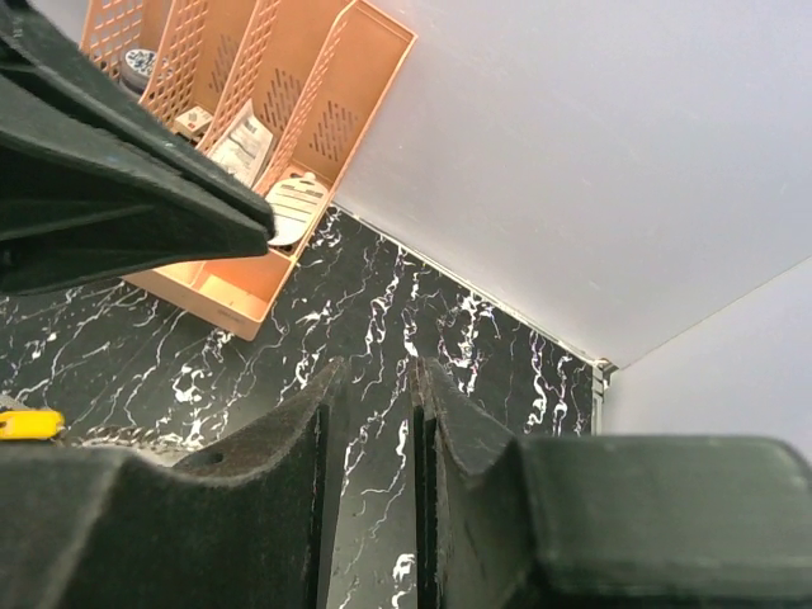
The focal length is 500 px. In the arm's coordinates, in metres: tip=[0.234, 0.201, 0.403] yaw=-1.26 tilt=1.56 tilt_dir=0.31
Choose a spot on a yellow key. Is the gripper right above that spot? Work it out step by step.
Yellow key: pixel (18, 424)
Spot straight below the gripper: (197, 592)
Gap right in the picture ~ -0.175 m
Gap up in the picture ~ 0.113 m
Picture right, in the arm's axes = (cos(yaw), sin(yaw)) = (cos(-1.26), sin(-1.26)) = (0.306, -0.952)
Picture up, in the arm's axes = (-sin(yaw), cos(yaw)) = (0.952, 0.306)
Move = gap right * picture right + gap up * picture up = -0.175 * (0.306, -0.952) + 0.113 * (0.952, 0.306) = (0.054, 0.201) m
Target = tip + move = (0.234, 0.201) + (0.054, 0.201) = (0.288, 0.402) m
Length of the move = sqrt(0.054**2 + 0.201**2) = 0.208 m
Lined up (within 0.02 m)? 0.208 >= 0.02, so no
